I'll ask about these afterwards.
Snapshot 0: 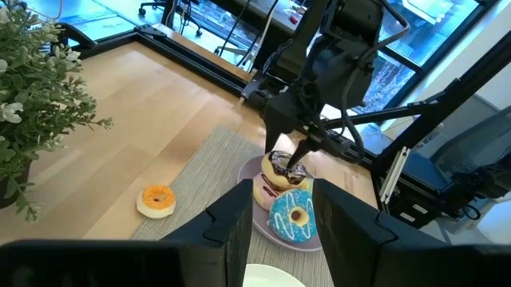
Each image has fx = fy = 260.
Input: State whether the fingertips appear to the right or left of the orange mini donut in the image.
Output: right
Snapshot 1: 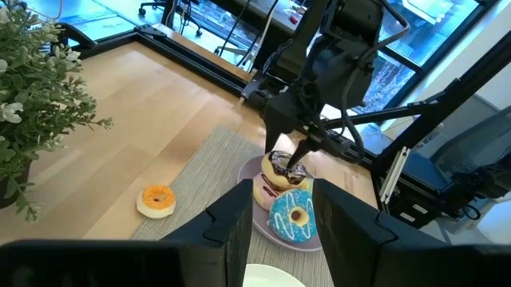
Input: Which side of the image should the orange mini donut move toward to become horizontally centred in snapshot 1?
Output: right
